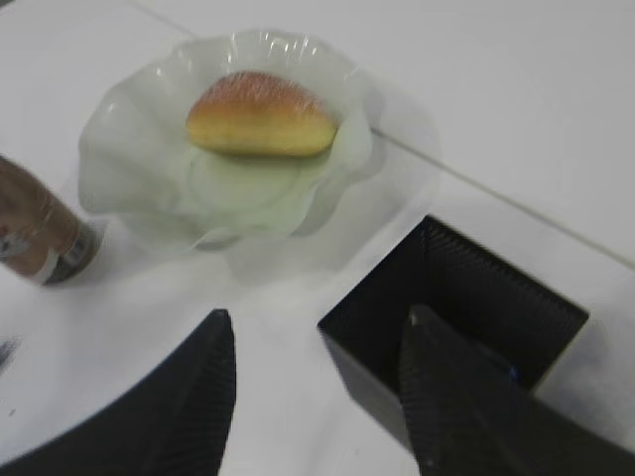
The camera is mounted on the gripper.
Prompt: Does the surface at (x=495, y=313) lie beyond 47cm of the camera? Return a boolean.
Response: false

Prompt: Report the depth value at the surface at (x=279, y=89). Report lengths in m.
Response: Approximately 0.344m.

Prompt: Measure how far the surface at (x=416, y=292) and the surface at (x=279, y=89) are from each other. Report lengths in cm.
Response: I'd say 18.1cm.

